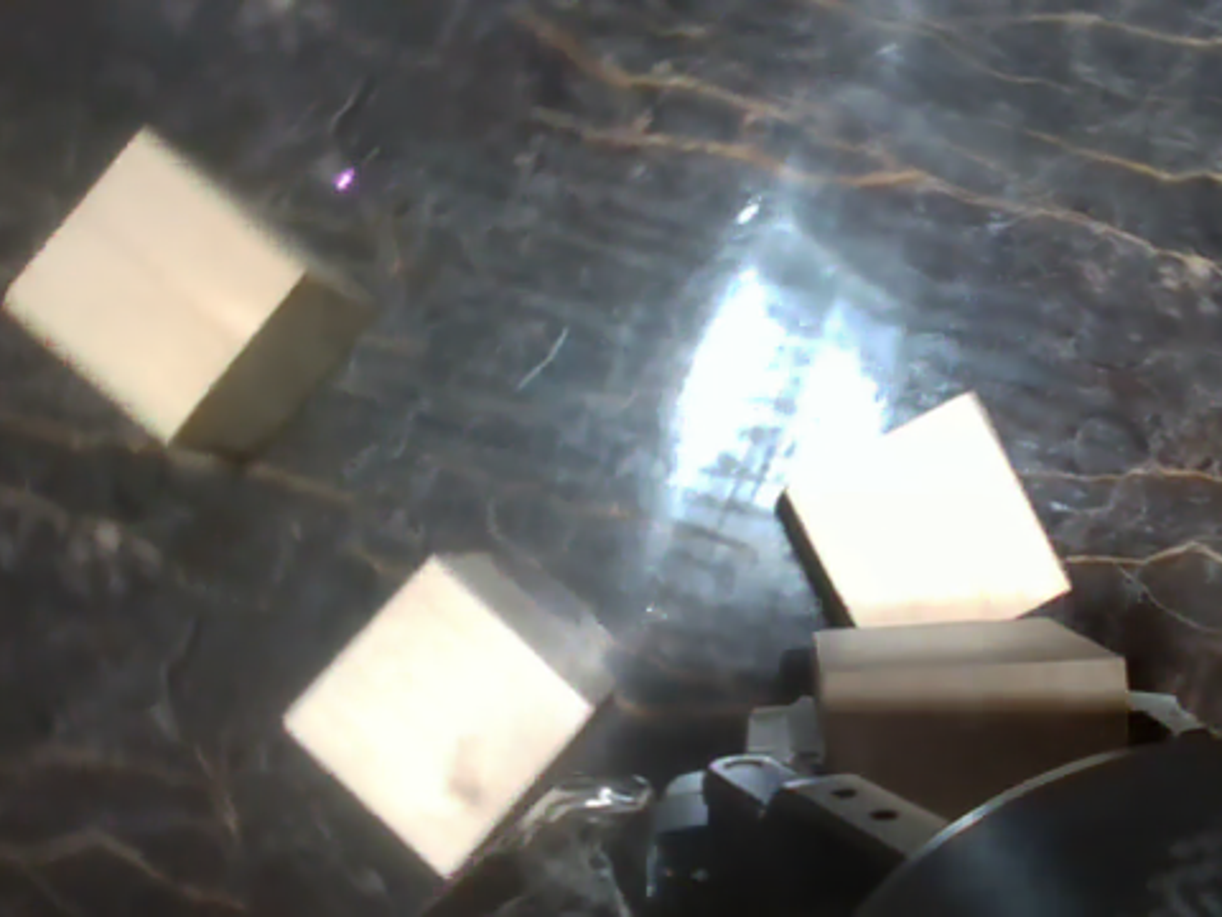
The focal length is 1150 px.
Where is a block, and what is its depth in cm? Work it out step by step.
Position in the image: (187, 309)
Edge pixels: (113, 398), (259, 222)
Apparent size = sqrt((259 - 113)**2 + (398 - 222)**2) = 229 px
Actual size ~ 5.0 cm
Distance from the camera = focal length * actual size / apparent size = 1150 * 5.0 / 229 = 25.1 cm
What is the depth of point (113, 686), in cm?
30.1
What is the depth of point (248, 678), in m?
0.302
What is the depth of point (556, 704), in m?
0.254
